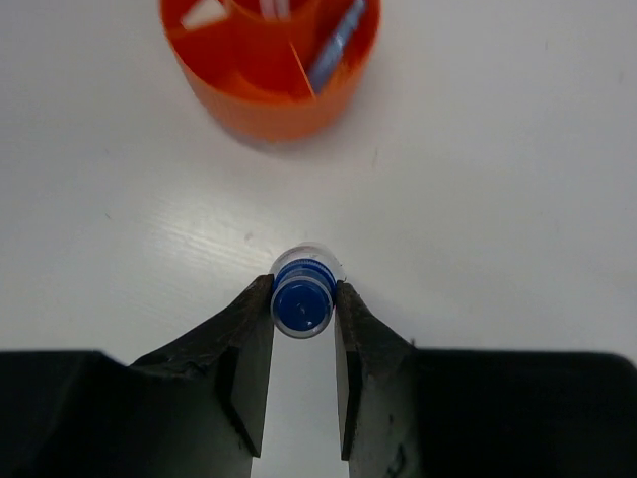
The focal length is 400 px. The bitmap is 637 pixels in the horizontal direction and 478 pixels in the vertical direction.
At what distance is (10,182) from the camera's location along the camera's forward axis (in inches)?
12.99

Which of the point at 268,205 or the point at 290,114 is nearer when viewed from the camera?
the point at 290,114

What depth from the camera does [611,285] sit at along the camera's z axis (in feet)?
1.198

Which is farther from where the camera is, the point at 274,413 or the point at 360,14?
the point at 274,413

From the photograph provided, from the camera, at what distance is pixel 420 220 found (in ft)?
1.169

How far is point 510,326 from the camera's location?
0.352 metres

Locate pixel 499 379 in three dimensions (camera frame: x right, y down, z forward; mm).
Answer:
(15, 12, 33)

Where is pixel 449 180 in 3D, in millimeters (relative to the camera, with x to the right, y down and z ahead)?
(120, -54, 363)

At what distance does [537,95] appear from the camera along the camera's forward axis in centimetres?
38.1

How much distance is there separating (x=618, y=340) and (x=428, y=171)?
234 mm

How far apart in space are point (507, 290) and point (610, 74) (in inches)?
9.57

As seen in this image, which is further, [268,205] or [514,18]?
[514,18]

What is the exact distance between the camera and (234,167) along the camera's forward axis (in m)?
0.347

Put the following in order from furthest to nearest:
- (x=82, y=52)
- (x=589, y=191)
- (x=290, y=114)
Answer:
(x=589, y=191), (x=82, y=52), (x=290, y=114)

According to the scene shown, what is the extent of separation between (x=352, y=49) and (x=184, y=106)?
153 mm

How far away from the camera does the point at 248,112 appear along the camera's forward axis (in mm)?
270

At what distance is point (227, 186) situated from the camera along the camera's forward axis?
0.345 meters

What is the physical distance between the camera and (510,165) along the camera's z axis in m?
0.370

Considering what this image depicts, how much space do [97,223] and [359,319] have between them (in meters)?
0.303

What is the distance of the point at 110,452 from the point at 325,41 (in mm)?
314

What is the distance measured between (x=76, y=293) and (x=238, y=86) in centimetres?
21.6

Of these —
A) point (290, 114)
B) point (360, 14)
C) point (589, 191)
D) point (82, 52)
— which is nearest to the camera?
point (290, 114)

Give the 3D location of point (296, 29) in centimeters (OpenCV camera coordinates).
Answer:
(-1.4, -13.4, 25.5)
